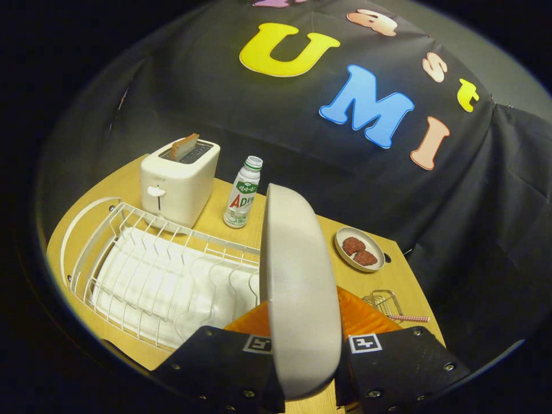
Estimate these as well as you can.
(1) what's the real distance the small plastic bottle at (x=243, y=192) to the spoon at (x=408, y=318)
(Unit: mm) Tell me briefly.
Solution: Close to 448 mm.
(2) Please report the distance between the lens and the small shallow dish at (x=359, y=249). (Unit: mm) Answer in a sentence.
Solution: It's 511 mm away.
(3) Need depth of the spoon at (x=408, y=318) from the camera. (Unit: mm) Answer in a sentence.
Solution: It's about 229 mm away.
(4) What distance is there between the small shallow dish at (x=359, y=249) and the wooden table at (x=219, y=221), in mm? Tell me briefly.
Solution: 407 mm or so.
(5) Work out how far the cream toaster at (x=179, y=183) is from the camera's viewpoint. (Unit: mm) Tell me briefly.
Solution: 296 mm, roughly.
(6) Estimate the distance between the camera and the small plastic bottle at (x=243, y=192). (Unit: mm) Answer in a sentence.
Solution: The depth is 390 mm.
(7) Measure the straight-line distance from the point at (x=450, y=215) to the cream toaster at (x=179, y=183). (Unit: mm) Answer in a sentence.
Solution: That's roughly 1135 mm.
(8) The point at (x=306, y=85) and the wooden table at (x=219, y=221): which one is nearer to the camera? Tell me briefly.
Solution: The wooden table at (x=219, y=221).
